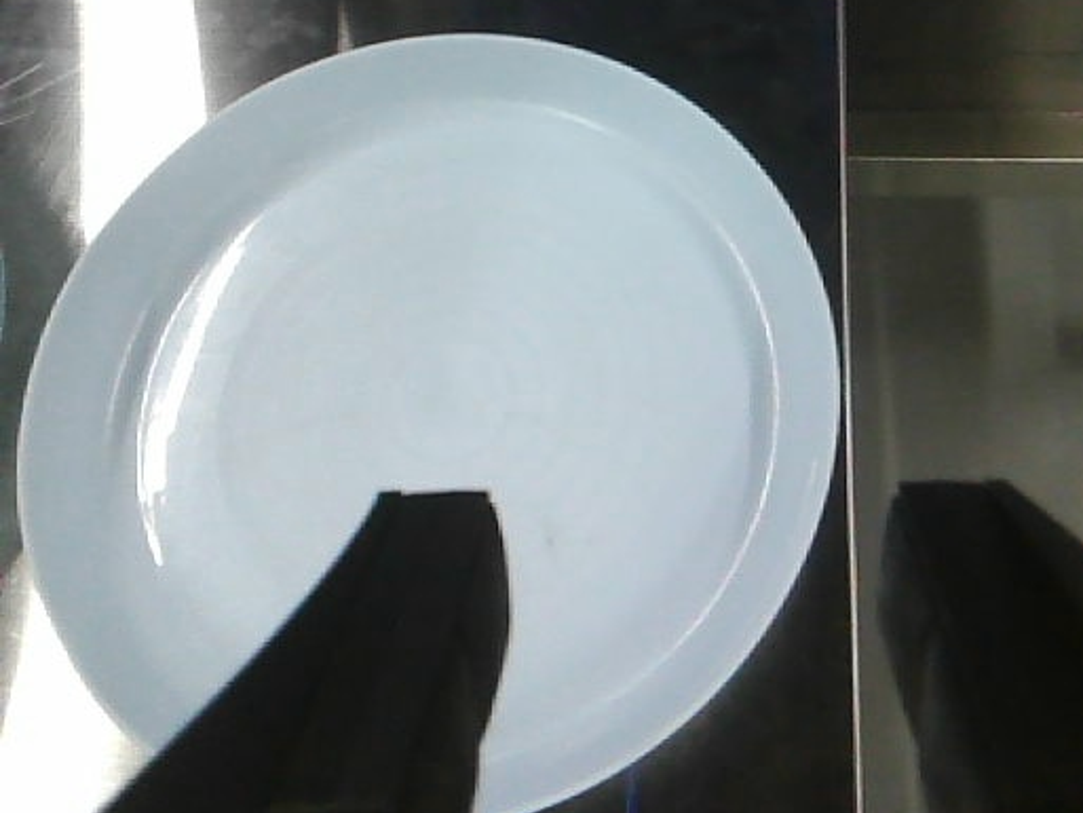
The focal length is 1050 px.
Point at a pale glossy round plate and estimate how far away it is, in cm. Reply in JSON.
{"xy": [448, 262], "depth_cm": 27.1}
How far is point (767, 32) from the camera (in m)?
0.295
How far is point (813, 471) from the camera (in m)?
0.233
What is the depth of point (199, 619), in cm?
23.7
